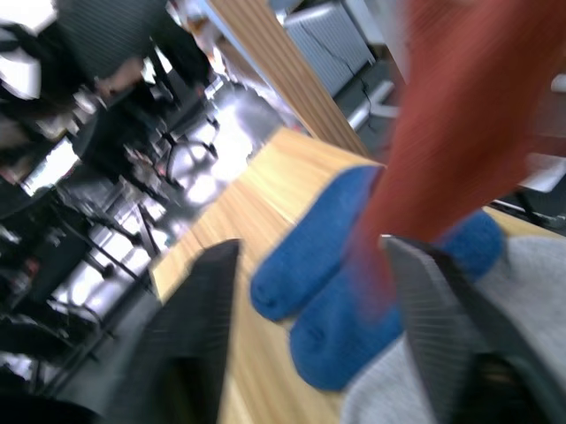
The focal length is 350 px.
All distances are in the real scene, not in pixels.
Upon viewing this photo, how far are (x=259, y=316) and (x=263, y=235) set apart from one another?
0.116 meters

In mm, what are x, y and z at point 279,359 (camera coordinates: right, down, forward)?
(-3, 137, 313)

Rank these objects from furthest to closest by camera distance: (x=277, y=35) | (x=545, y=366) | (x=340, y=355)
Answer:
(x=277, y=35)
(x=340, y=355)
(x=545, y=366)

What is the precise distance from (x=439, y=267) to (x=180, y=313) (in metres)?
0.056

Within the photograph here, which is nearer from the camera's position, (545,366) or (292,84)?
(545,366)

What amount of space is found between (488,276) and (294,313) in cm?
16.9

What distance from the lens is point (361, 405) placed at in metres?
0.225

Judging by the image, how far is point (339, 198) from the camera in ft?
1.239

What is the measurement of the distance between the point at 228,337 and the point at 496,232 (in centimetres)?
23.0

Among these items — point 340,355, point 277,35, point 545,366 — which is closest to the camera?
point 545,366

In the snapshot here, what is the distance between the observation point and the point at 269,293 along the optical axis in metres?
0.349

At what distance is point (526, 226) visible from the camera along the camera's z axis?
24.3 cm

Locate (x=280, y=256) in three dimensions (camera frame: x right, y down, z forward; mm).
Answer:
(-2, 52, 375)

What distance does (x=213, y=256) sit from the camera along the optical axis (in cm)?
8.9

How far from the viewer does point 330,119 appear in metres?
0.461

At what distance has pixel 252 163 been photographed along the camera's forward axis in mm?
574

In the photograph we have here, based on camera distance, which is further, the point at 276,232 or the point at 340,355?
the point at 276,232

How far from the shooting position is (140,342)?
2.48 inches

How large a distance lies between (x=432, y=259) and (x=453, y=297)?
1.2 cm

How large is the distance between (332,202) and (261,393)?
20.1 cm

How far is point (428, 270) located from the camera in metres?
0.076

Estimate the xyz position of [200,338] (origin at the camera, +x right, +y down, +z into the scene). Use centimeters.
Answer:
(-1.5, 2.4, 6.3)

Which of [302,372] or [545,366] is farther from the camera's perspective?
[302,372]
